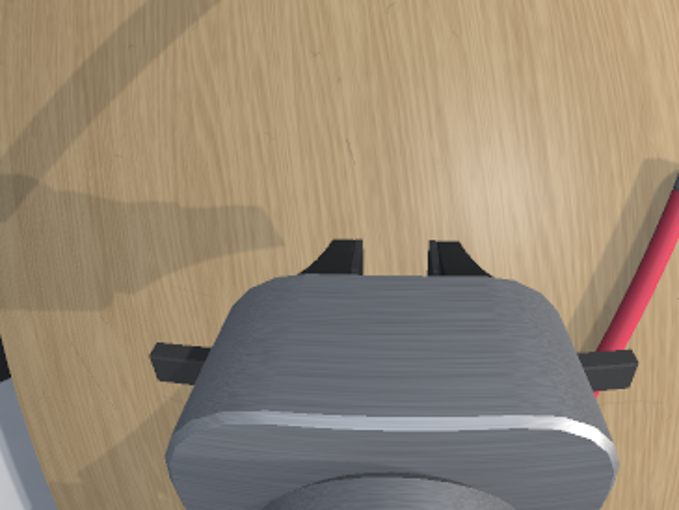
I want to know how far the point at [562, 108] is from the camera. I need it in cm. Round it. Answer in a sentence.
Answer: From the lens, the point at [562, 108] is about 16 cm away.
How far away from the viewer does the pen @ [653, 259] sit in cm? Round it. Answer in a sentence.
Answer: The image puts the pen @ [653, 259] at a depth of 15 cm.
Next, the distance between the pen @ [653, 259] and the point at [518, 125]. I need it in cm. Round it. Answer in a sentence.
Answer: Between the pen @ [653, 259] and the point at [518, 125], the distance is 7 cm.
Estimate how far from the lens the point at [246, 8] is. I need it in cm. Round it. Answer in a sentence.
Answer: The camera sees the point at [246, 8] at a depth of 19 cm.
How far does the camera sit from the point at [559, 17] in cm? Round it. Tell me briefly.
Answer: The camera depth at the point at [559, 17] is 16 cm.
